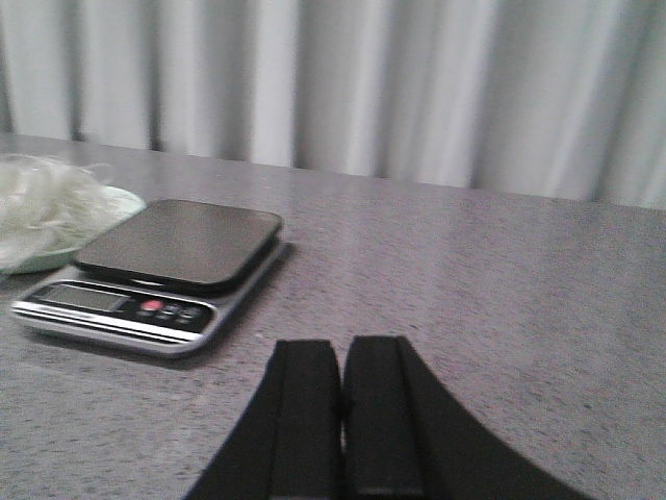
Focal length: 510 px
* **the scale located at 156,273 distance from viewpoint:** 383 mm.
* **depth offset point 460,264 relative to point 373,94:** -195 mm.
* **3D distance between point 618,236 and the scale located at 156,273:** 494 mm.
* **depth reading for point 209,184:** 665 mm.
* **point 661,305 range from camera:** 449 mm.
